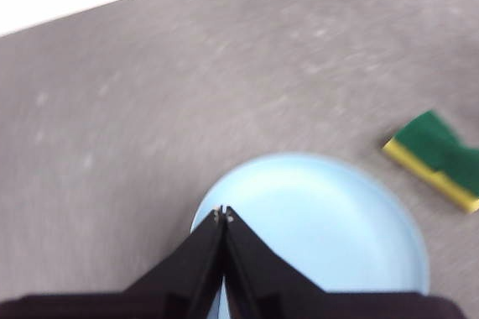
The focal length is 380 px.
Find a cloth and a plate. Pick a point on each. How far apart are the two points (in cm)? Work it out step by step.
Cloth: at (439, 159), depth: about 40.4 cm
Plate: at (329, 234), depth: about 37.0 cm
Gap across the image: about 14.4 cm
Depth gap = 40.4 - 37.0 = 3.4 cm
Total distance = sqrt(gap across the image^2 + depth gap^2) = sqrt(14.4^2 + 3.4^2) = 14.8 cm
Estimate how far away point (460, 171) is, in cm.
39.1
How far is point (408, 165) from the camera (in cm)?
42.1
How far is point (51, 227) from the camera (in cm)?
39.6
